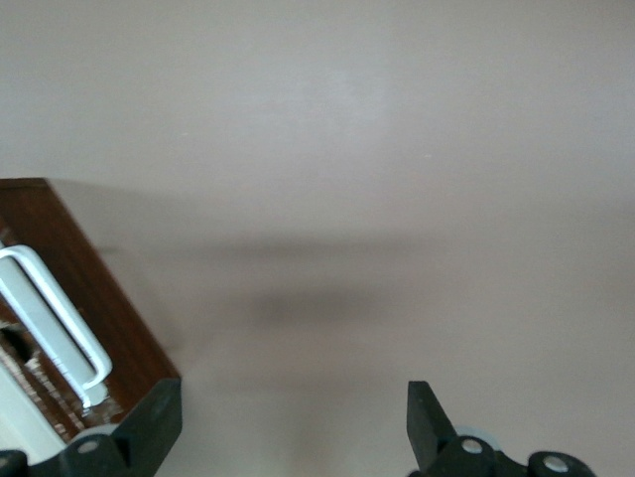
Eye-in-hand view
How much distance separates the camera from the white bar handle at pixel (54, 318) (inches)? Just the number.
Answer: 16.2
Guess how far the surface at (32, 266) is from the lens. Give it in inches. Just the number.
Answer: 15.7
How far does the camera sit from the surface at (78, 70) (inches)? Just the number.
Answer: 19.7
Of the surface at (158, 331) and the surface at (8, 280), which one is farther from the camera?
Answer: surface at (158, 331)
How far off is the surface at (328, 268) from whoever took this picture (inches)? Just the number.
Answer: 22.5
Could you estimate how far the surface at (263, 152) is from the camera (inches)? Just the number.
Answer: 20.9
the camera and the surface at (183, 324) less than 50 inches apart? Answer yes or no.
Answer: Yes
